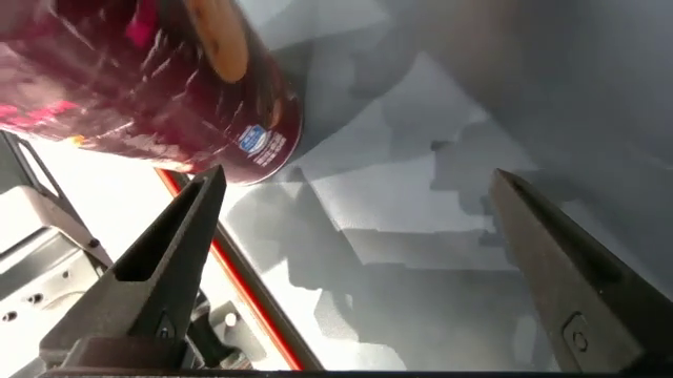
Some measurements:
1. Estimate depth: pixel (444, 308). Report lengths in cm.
approximately 17 centimetres
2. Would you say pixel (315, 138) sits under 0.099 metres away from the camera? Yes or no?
no
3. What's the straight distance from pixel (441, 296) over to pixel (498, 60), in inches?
approximately 5 inches
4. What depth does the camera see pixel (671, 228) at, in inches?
approximately 6 inches
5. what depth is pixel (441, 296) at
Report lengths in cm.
approximately 17 centimetres
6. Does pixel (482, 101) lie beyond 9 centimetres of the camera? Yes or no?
yes
